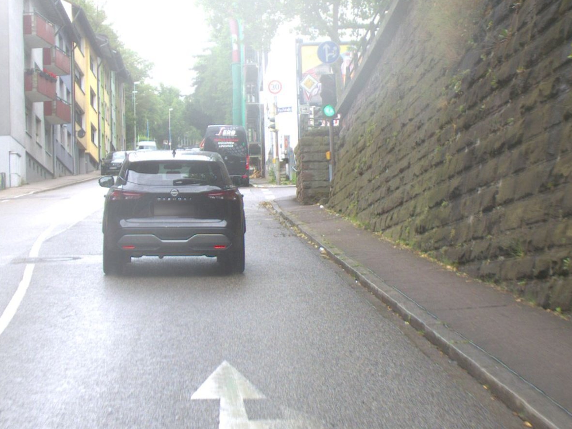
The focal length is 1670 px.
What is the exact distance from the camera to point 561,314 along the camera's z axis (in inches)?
573

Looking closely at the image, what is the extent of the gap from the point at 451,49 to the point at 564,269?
323 inches

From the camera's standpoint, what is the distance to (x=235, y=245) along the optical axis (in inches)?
802

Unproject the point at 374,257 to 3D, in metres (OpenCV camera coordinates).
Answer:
(1.24, 0.60, 23.40)

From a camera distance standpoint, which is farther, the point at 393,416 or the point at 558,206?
the point at 558,206

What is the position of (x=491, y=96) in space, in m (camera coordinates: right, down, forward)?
(2.47, -1.41, 20.12)

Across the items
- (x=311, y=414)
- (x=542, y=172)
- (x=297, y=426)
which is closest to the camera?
(x=297, y=426)

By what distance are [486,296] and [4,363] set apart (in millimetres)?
5842

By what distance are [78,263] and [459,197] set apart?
579 centimetres

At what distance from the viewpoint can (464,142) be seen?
21.8 meters

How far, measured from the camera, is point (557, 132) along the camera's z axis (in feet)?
52.5

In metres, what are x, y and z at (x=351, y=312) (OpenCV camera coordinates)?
(0.65, 0.97, 16.70)

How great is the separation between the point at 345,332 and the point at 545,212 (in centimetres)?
253

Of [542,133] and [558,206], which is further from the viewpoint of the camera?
[542,133]

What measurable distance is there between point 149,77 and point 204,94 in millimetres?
694

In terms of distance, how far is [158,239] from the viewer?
2029cm

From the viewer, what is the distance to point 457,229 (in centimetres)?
2114

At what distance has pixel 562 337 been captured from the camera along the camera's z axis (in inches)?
517

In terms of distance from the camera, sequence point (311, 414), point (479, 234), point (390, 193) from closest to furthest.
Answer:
point (311, 414) < point (479, 234) < point (390, 193)

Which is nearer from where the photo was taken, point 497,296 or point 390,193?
point 497,296

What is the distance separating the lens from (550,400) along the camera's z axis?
1006cm

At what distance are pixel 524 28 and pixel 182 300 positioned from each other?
16.1 feet

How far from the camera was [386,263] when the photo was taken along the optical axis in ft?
72.9
